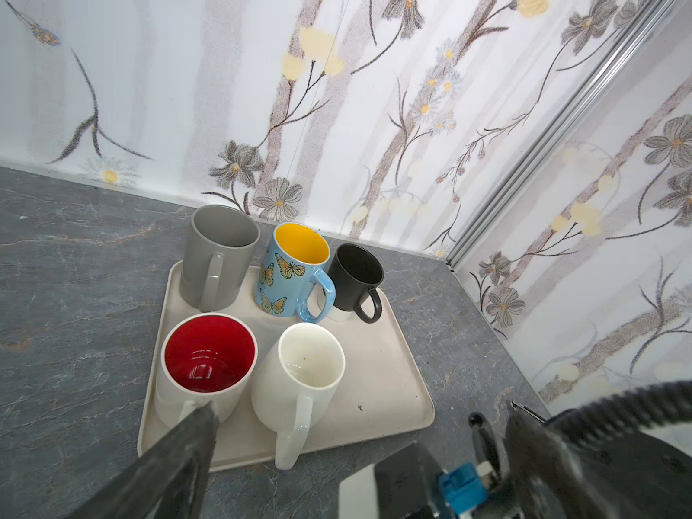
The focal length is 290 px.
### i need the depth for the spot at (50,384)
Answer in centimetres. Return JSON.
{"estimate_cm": 28.6}

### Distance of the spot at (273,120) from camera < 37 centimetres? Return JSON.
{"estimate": false}

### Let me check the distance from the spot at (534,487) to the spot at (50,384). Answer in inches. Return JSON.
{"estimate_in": 15.4}

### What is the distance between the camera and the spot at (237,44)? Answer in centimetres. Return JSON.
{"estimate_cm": 45.4}

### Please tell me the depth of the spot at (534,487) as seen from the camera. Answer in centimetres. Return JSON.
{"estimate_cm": 7.5}

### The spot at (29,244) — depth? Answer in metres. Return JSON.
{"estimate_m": 0.369}

